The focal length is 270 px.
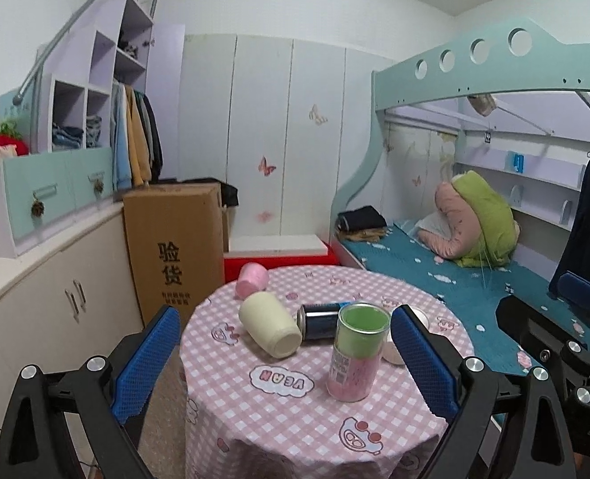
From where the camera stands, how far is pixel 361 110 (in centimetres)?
182.1

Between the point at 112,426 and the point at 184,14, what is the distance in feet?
7.372

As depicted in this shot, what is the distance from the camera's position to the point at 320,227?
206.2cm

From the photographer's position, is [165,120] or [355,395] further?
[165,120]

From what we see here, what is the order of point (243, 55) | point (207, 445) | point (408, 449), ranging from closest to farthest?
1. point (408, 449)
2. point (207, 445)
3. point (243, 55)

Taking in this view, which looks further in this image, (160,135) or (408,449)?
(160,135)

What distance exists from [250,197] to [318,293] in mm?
1375

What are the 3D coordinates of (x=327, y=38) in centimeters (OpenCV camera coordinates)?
(25.3, -148.6, 160.7)

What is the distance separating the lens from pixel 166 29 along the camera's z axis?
4.239 feet

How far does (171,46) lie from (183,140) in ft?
2.297

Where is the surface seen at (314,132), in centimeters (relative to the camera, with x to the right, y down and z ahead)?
(14.4, -75.5, 182.4)

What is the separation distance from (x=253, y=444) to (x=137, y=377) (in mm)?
283

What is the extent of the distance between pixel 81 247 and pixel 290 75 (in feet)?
5.428

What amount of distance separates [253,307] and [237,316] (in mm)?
105

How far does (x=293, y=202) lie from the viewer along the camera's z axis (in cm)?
196.1

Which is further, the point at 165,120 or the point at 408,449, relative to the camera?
the point at 165,120

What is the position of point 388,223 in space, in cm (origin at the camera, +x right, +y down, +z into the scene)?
(77.0, -12.4, 214.4)

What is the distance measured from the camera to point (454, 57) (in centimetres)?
92.1

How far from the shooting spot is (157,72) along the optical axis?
4.563ft

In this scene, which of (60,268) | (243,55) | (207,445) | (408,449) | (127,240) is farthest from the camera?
(243,55)

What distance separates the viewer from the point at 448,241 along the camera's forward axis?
5.120ft

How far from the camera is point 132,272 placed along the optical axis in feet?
3.905

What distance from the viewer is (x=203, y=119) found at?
1.647 m
